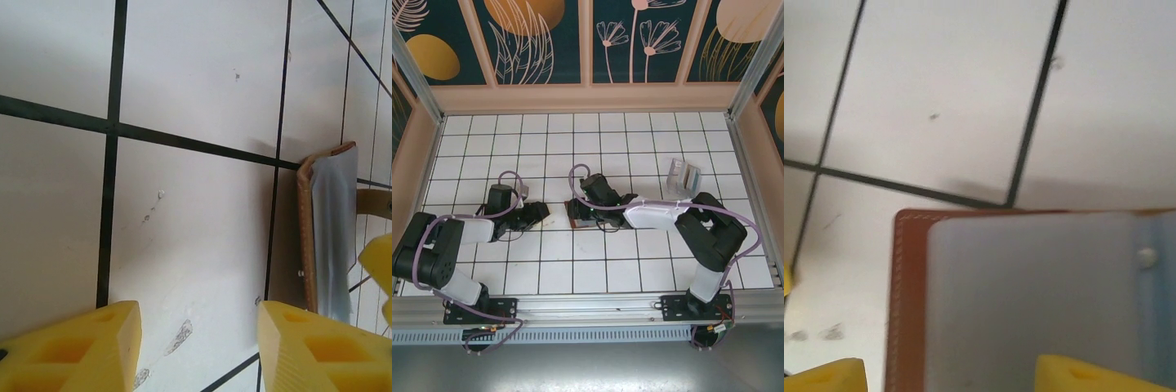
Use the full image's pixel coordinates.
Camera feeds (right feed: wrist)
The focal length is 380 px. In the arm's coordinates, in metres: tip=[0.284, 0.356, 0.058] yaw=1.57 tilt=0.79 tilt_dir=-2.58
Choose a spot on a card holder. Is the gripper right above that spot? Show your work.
Card holder: pixel (896, 338)
Going straight down, the gripper lands at: (1013, 353)
Offset right in the picture: about -0.025 m
Offset up in the picture: about 0.007 m
Picture right, in the arm's axes = (cos(yaw), sin(yaw)) = (cos(1.57), sin(1.57)) = (0.001, 1.000)
Picture up, in the arm's axes = (-sin(yaw), cos(yaw)) = (-1.000, 0.001)
Move = offset right * picture right + offset up * picture up = -0.025 * (0.001, 1.000) + 0.007 * (-1.000, 0.001) = (-0.007, -0.025) m
Goal = tip + move = (0.284, 0.356) + (-0.007, -0.025) = (0.277, 0.331) m
Distance to move = sqrt((-0.007)^2 + (-0.025)^2) = 0.026 m
Lined up (within 0.02 m)? 0.026 >= 0.02, so no
